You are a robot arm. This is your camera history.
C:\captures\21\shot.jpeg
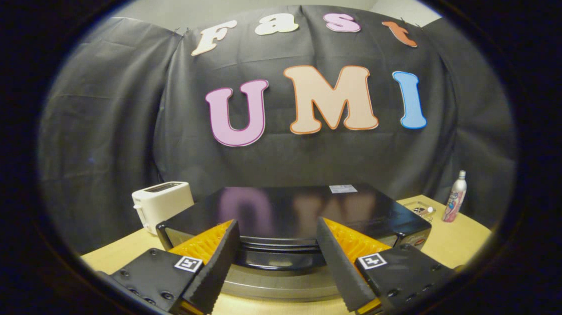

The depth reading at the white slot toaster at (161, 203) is 36.2 centimetres.
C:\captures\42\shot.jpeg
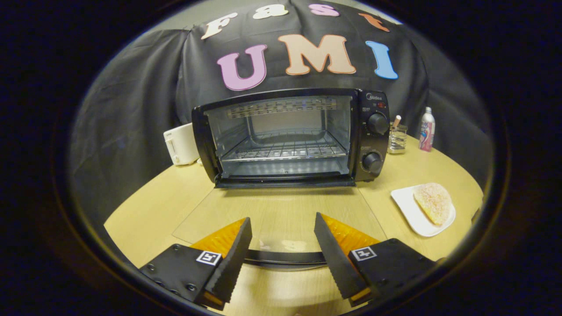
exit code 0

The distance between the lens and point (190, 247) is 6.3 centimetres.
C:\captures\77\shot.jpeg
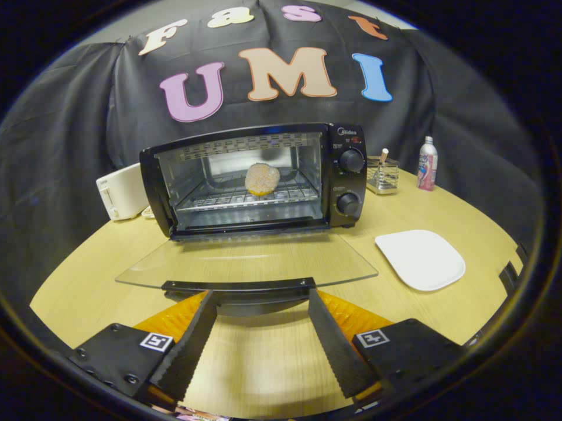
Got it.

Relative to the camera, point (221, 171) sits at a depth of 47.7 centimetres.
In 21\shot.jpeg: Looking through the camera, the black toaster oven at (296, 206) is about 23.0 centimetres away.
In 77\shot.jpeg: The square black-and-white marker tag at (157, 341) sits 5.1 centimetres from the camera.
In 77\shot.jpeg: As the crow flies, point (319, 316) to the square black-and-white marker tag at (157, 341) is 9.9 centimetres.
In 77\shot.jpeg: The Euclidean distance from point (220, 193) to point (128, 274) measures 28.0 centimetres.
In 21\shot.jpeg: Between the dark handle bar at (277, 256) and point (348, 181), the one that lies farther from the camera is point (348, 181).
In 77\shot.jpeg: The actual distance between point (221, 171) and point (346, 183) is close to 32.8 centimetres.
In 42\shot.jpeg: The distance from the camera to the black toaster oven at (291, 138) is 44.7 centimetres.
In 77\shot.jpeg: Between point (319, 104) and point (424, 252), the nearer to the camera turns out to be point (424, 252).
